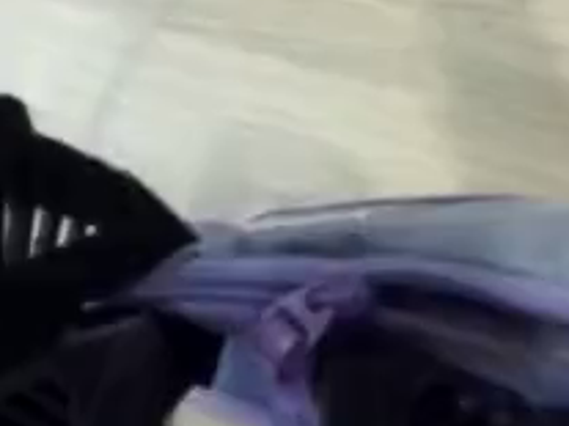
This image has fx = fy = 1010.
Find the distance between the spot at pixel (424,116) and the spot at pixel (67,243). (in m)
approximately 0.145 metres
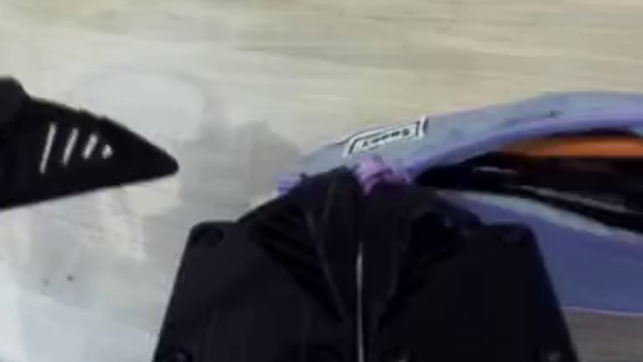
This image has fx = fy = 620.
Find the distance between the spot at pixel (367,115) and the spot at pixel (138,85). (in m)
approximately 0.165 metres
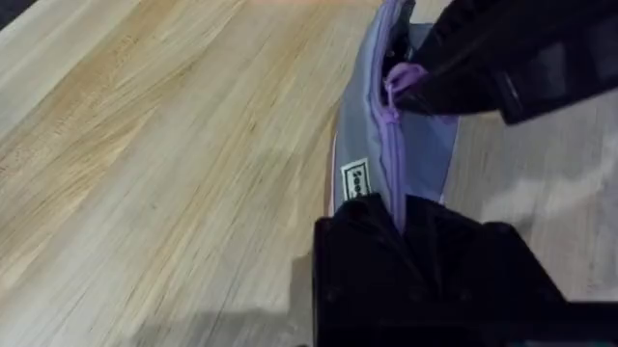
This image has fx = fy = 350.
Find the distance between the spot at pixel (580,76) and the spot at pixel (533,183). (in m)
approximately 0.200 metres
